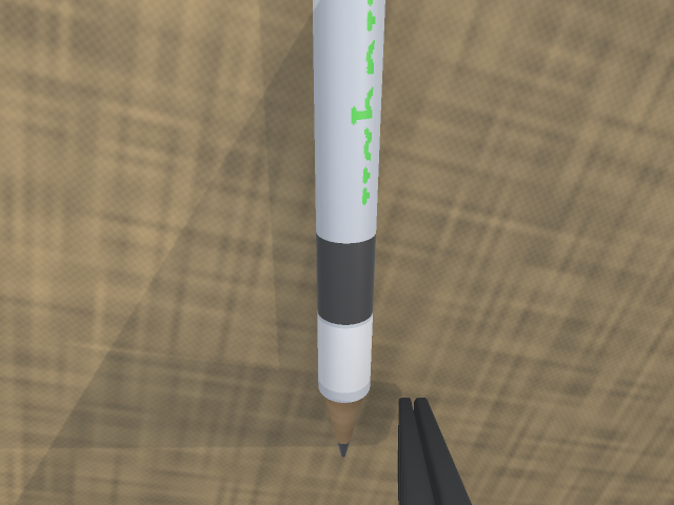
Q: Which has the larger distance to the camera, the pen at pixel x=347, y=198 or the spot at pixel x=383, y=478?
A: spot at pixel x=383, y=478
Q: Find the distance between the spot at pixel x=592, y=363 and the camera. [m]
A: 0.092
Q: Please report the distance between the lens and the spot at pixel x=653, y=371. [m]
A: 0.094
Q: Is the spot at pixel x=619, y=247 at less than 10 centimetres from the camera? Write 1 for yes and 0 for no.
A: 1
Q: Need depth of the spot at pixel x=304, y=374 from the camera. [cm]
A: 8.8
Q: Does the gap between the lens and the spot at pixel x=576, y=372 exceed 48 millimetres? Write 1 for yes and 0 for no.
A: 1
